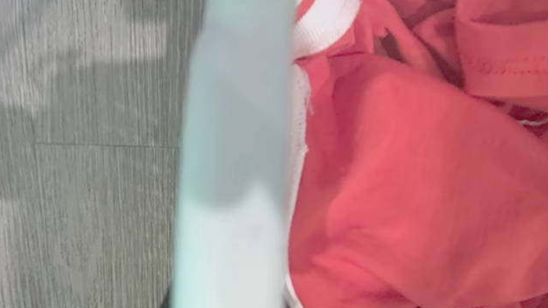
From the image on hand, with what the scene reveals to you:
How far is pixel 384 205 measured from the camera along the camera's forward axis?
15.0 cm

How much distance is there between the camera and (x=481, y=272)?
0.16 metres

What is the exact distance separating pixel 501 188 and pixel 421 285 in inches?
1.77

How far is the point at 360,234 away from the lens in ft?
0.49

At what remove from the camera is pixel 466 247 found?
0.16 m

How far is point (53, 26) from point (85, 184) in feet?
0.26

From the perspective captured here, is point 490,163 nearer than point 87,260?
Yes

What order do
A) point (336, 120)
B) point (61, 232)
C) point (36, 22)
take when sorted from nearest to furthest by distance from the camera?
point (336, 120) < point (36, 22) < point (61, 232)

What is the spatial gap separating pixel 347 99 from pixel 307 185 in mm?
31

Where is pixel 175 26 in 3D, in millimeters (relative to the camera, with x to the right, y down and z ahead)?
(-48, -62, 211)

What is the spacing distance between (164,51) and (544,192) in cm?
17.3

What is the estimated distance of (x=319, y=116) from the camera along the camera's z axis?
0.15m

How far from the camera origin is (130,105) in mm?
214

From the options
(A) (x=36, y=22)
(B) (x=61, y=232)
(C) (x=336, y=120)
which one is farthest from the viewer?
(B) (x=61, y=232)

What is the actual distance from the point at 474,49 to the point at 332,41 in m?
0.04

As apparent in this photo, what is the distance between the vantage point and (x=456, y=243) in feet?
0.52

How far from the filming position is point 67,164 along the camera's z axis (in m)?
0.21

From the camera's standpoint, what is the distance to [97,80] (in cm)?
20.9

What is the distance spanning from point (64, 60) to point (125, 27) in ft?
0.11

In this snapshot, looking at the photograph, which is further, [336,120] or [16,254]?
[16,254]

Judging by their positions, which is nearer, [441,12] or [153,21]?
[441,12]

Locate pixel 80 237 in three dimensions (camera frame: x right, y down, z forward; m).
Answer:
(-0.107, 0.046, 0.223)

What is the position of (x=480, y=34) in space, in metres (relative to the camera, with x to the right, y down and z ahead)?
(0.065, -0.038, 0.144)
